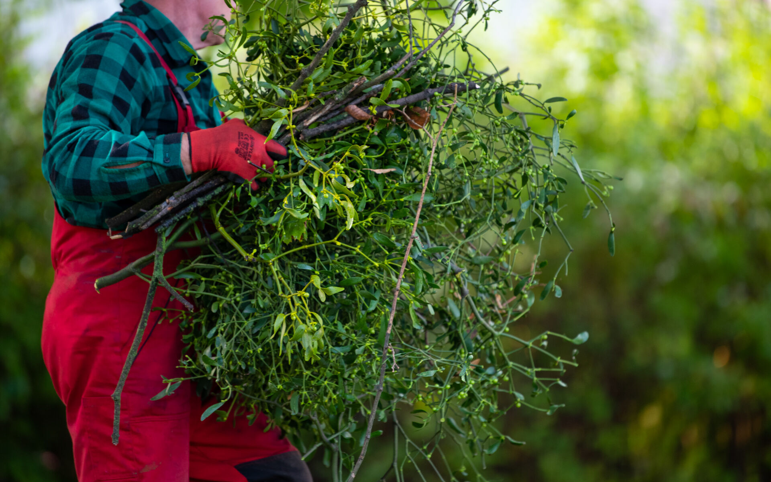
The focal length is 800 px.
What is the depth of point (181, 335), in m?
1.84
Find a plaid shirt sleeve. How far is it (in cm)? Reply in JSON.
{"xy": [108, 123], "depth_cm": 166.5}
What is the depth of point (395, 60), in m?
1.73
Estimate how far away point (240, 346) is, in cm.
166.5
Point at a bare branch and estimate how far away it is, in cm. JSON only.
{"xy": [397, 102], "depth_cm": 165.3}
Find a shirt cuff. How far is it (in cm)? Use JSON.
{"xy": [169, 159], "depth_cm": 161.2}
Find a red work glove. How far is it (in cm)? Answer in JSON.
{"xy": [233, 151], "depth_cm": 159.1}
